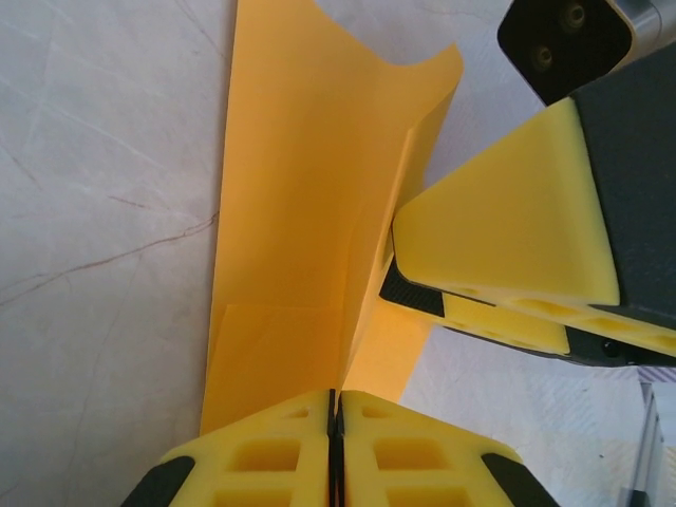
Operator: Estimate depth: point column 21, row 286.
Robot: approximately 6.6 cm
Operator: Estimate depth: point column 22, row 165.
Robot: approximately 6.9 cm
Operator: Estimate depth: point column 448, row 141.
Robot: approximately 19.2 cm
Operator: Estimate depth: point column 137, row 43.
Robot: approximately 8.7 cm
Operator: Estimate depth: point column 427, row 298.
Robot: approximately 12.4 cm
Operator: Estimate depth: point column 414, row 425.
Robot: approximately 7.2 cm
